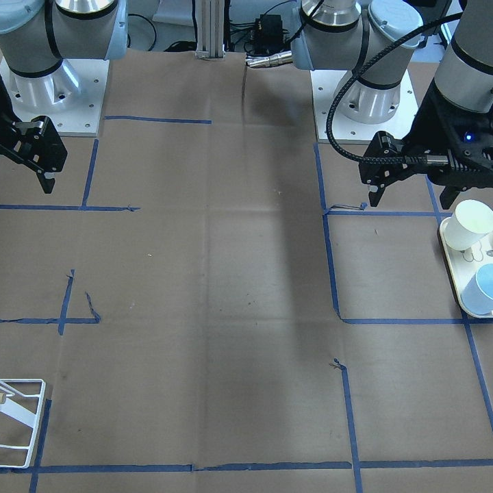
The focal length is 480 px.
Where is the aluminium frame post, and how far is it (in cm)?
(209, 14), 109.0 cm
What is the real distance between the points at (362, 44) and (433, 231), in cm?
39.7
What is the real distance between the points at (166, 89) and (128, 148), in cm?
20.0
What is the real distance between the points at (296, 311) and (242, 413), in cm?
20.5
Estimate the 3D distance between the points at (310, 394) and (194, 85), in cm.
76.4
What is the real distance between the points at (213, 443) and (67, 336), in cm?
31.1
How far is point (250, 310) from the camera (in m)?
0.869
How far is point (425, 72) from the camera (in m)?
1.218
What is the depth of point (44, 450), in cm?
73.7
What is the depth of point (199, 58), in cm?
117.7
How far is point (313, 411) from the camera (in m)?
0.785
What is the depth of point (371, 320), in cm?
87.0
